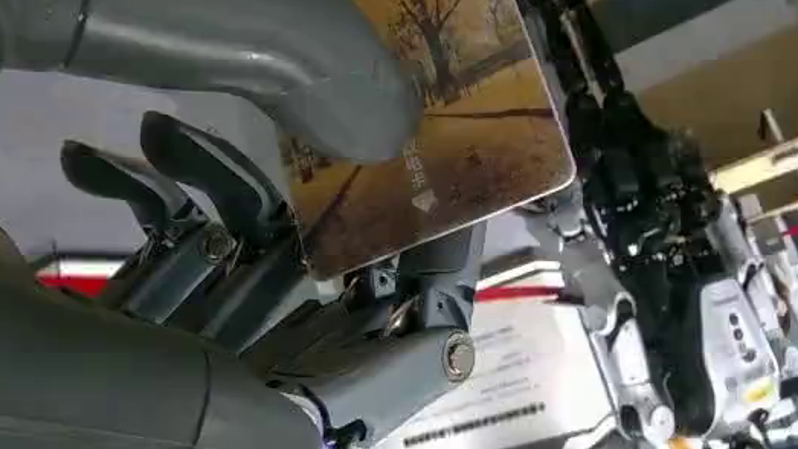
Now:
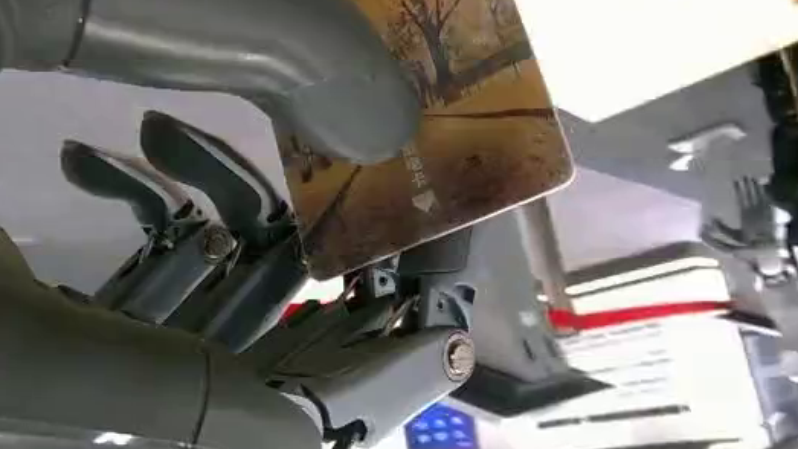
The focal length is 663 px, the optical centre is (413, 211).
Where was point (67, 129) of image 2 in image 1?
out of view
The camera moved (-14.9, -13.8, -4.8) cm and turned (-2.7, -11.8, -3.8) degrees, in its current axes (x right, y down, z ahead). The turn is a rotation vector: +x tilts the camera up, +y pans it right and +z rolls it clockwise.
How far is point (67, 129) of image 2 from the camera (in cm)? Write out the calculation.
Match in image 1: out of view, so can't triangulate
Depth by eye ≈ 207.1 cm
